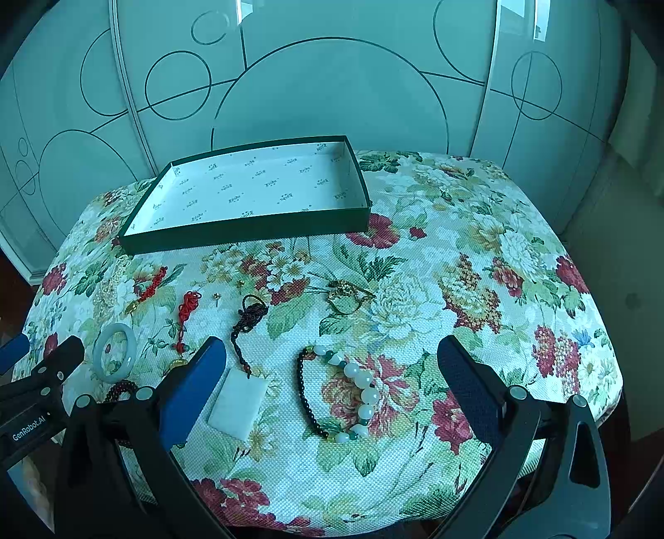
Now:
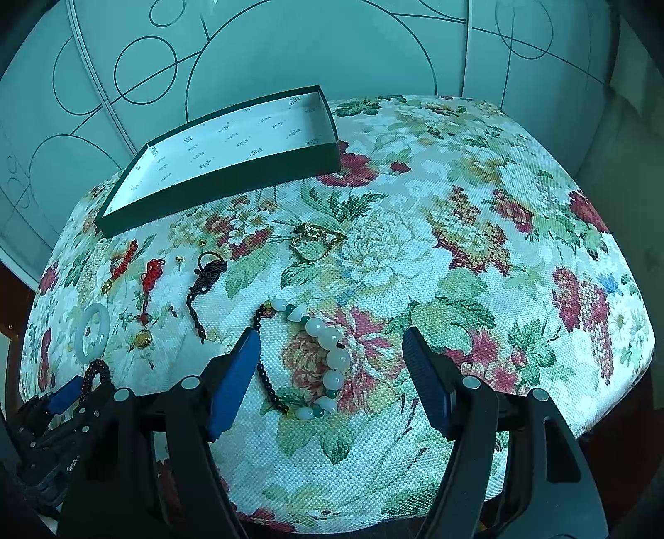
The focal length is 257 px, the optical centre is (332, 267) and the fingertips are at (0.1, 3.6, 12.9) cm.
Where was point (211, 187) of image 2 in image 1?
[248, 230]
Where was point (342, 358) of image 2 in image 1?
[374, 395]
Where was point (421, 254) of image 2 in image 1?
[433, 315]
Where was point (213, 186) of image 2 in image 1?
[251, 230]
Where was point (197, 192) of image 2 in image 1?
[234, 232]
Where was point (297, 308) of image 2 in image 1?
[336, 354]
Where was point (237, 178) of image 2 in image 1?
[274, 227]
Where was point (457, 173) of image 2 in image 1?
[465, 241]
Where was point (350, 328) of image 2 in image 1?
[378, 372]
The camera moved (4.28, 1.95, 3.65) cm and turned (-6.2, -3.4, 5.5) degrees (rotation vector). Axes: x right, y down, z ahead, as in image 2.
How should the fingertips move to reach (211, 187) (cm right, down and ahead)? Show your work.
In image 1: (248, 230)
Lens distortion: too large to triangulate
Depth ≈ 23.2 cm
Right of the camera ≈ -12.4 cm
Down from the camera ≈ -8.2 cm
Offset = (right, down, depth) - fingertips = (-12.4, -8.2, 23.2) - (0.1, 3.6, 12.9) = (-12.5, -11.8, 10.3) cm
Between the fingers? no
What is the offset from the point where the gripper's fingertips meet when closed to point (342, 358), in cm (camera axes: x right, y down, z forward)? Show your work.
In image 1: (374, 395)
Lens distortion: too large to triangulate
Depth ≈ 13.9 cm
Right of the camera ≈ 0.6 cm
Down from the camera ≈ 5.1 cm
Offset = (right, down, depth) - fingertips = (0.6, 5.1, 13.9) - (0.1, 3.6, 12.9) = (0.5, 1.5, 1.0) cm
Between the fingers? maybe
